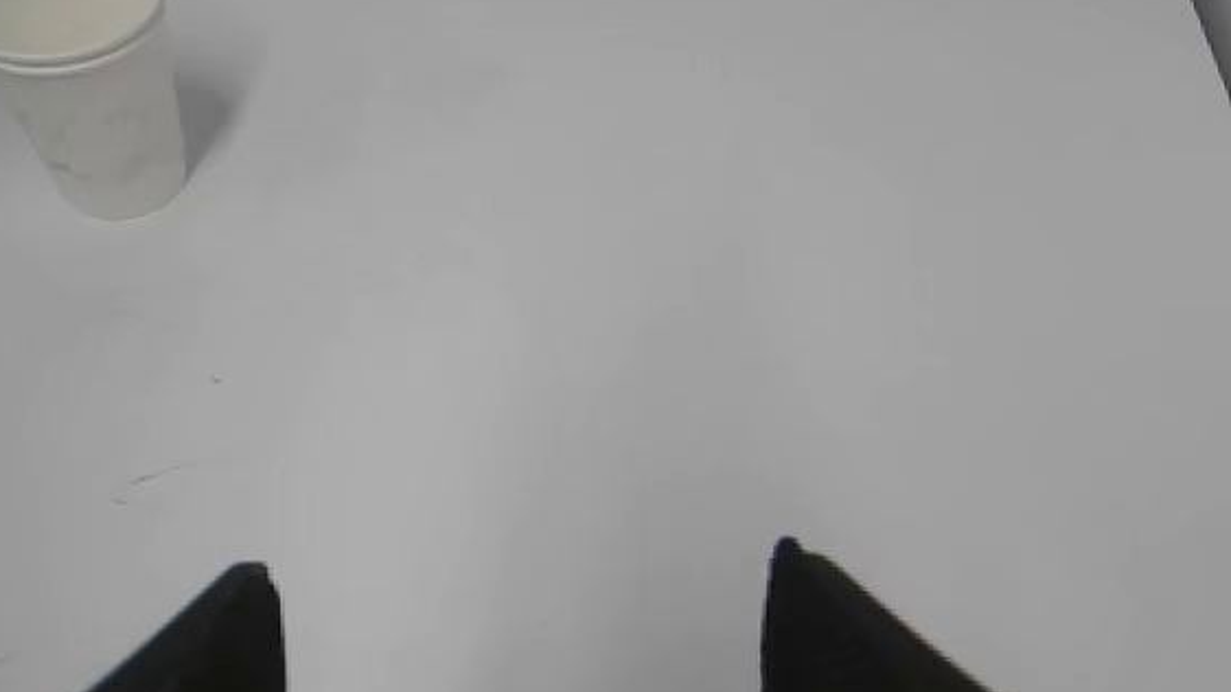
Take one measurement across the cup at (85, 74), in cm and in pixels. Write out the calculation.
Actual size ≈ 5.9 cm
Edges: (19, 118), (160, 26)
Apparent size = √((160 − 19)² + (118 − 26)²) = 168 px
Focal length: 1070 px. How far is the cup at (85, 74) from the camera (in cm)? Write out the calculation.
Depth = focal length × actual size ÷ apparent size = 1070 × 5.9 ÷ 168 = 37.6 cm
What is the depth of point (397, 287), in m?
0.442
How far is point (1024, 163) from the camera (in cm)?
49.6
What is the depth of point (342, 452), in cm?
39.8
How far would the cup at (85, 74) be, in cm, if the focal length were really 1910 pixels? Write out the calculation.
Depth = focal length × actual size ÷ apparent size = 1910 × 5.9 ÷ 168 = 67.1 cm
